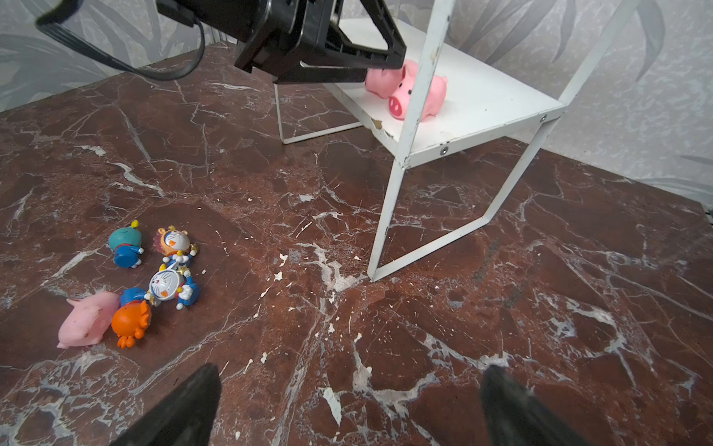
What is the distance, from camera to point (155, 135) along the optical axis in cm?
43.6

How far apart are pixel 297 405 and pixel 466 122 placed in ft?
0.869

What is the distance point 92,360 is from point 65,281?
9.9cm

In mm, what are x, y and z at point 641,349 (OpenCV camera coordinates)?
(305, 126, 293)

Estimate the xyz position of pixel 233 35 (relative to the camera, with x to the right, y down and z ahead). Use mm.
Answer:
(-74, -105, 156)

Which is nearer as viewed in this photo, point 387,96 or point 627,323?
point 387,96

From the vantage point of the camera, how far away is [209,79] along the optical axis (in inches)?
22.89

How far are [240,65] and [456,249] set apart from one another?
0.997ft

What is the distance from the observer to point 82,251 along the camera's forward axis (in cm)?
28.7

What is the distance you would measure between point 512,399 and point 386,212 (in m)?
0.160

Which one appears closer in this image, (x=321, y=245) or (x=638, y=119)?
(x=321, y=245)

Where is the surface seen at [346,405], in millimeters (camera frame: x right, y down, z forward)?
(-9, 148, 227)

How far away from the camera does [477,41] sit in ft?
1.718

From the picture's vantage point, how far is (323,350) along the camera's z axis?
0.253 meters

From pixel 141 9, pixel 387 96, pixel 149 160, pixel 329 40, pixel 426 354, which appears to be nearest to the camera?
pixel 329 40

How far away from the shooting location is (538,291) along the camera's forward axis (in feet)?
1.061

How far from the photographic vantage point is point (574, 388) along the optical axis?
25.9cm

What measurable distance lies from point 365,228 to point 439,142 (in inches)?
6.99

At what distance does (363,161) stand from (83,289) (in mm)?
385

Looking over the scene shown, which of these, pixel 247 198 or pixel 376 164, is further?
pixel 376 164

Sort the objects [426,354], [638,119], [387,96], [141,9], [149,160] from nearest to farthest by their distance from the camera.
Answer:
[387,96] < [426,354] < [149,160] < [638,119] < [141,9]

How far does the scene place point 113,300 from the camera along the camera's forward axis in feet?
0.778

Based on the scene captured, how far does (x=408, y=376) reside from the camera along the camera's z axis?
0.811 feet
